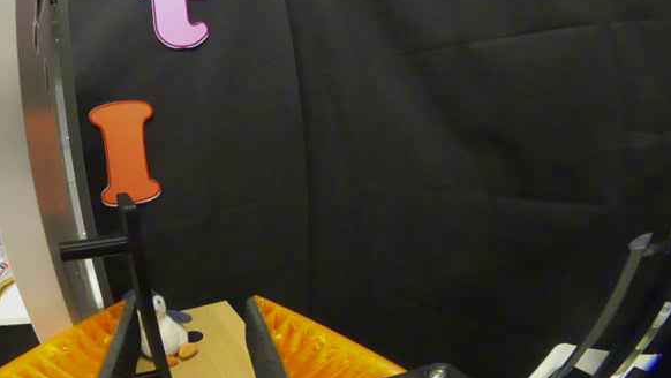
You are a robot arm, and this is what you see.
A string stretched from the spot at pixel column 279, row 195 to the spot at pixel column 262, row 270 would measure 0.278 m.
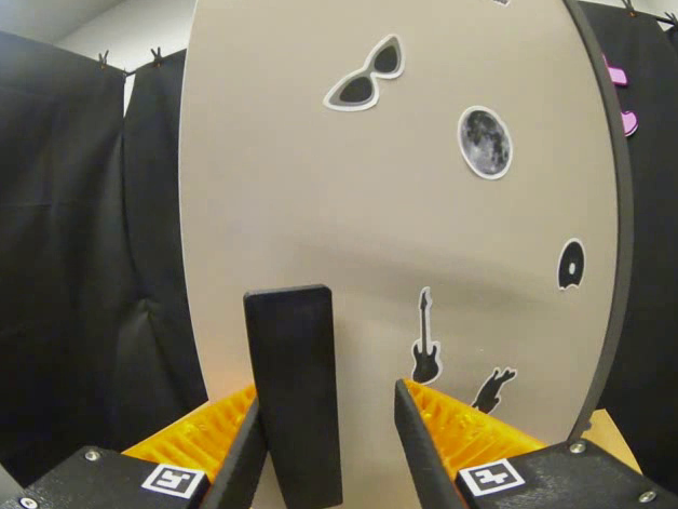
A string stretched from the spot at pixel column 55, row 268 to the spot at pixel column 103, row 358 would measure 0.313 m.
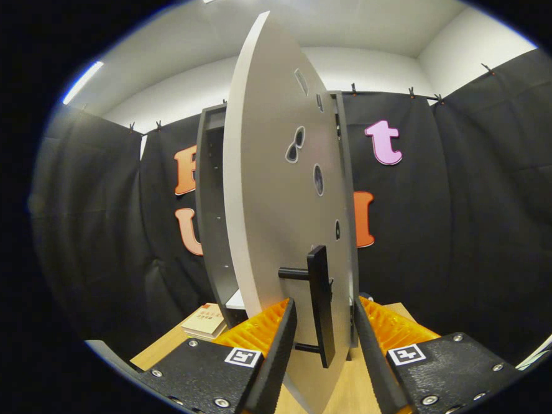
A string stretched from the spot at pixel column 391, row 104 to the spot at pixel column 224, row 347 would measure 1.343 m.
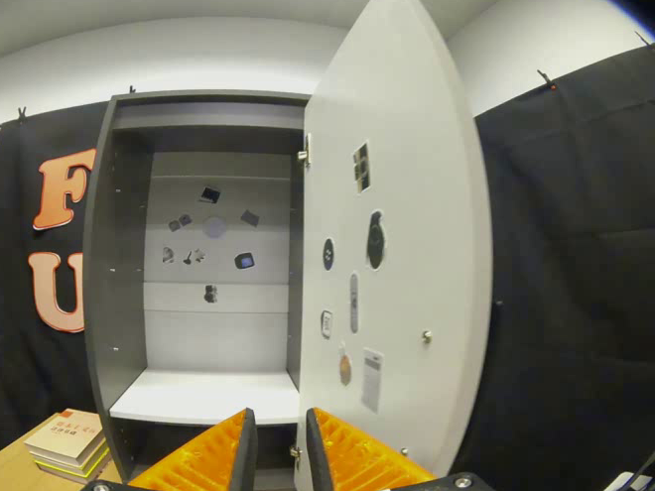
A string stretched from the spot at pixel column 138, row 394 to the spot at pixel column 211, row 279 would measure 0.330 m.
